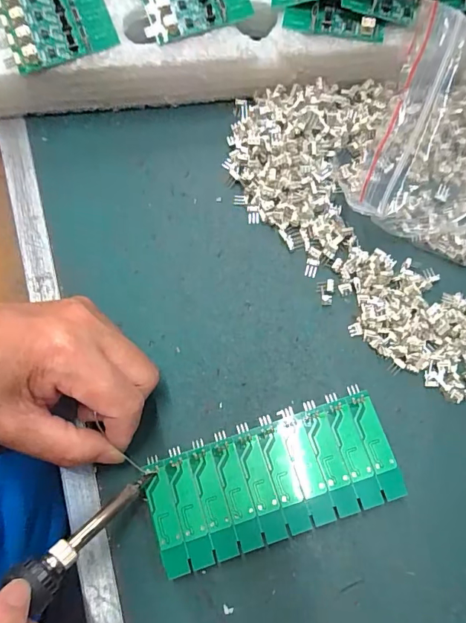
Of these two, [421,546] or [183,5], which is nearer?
[421,546]

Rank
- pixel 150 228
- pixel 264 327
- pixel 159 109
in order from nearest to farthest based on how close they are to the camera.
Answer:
1. pixel 264 327
2. pixel 150 228
3. pixel 159 109

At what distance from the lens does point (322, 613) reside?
0.705 ft

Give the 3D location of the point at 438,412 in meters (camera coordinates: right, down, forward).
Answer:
(0.123, 0.061, 0.245)

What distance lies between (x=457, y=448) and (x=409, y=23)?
0.260 m

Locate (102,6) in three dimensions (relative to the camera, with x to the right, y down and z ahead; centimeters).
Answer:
(-7.9, -18.5, 31.9)

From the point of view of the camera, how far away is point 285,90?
0.317 meters

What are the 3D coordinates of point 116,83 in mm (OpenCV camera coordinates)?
(-71, -139, 312)

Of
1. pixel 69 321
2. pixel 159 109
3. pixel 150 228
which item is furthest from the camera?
pixel 159 109

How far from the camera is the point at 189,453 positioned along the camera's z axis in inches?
9.71

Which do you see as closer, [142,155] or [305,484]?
[305,484]

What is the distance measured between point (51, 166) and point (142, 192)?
2.53 inches

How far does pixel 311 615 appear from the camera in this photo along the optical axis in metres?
0.215

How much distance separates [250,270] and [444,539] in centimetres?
19.8

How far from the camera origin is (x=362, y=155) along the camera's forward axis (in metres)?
0.297

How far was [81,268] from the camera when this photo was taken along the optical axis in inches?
11.73

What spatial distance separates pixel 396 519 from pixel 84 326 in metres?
0.199

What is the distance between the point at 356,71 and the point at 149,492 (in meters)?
0.293

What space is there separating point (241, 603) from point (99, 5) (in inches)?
14.66

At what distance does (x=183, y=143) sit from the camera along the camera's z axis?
325mm

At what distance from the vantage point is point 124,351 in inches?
9.08

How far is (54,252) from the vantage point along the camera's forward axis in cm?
30.3

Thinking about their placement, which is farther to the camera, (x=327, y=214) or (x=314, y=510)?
(x=327, y=214)
